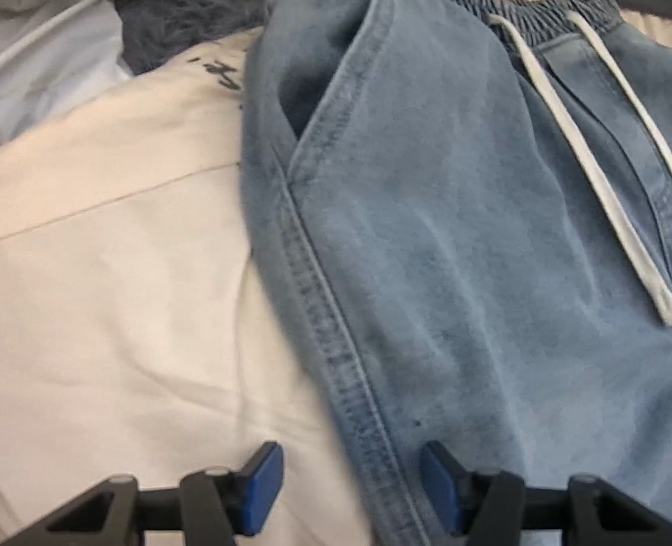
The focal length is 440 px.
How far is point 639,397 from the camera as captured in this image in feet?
0.59

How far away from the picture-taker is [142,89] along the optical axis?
0.567 ft

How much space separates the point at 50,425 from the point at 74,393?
1.6 cm

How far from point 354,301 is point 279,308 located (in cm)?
2.8

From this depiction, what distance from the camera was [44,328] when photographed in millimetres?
139

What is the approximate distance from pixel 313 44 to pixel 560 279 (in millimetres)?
155

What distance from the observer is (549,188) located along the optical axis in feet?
0.67

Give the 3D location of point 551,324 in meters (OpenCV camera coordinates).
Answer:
(0.098, 0.021, 0.183)

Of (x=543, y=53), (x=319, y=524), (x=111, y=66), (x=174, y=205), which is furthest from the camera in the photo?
(x=543, y=53)

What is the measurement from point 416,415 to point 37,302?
147mm

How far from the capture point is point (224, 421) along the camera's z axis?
0.15 meters

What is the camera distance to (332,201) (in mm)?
158

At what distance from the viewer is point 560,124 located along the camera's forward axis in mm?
228

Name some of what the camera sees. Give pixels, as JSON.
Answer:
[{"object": "trouser legs", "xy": [503, 287]}]

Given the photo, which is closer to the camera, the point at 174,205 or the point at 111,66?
the point at 174,205

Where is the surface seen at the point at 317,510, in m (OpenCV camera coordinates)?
(-0.007, 0.085, 0.142)

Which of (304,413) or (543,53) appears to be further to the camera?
(543,53)

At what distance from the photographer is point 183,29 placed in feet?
0.73
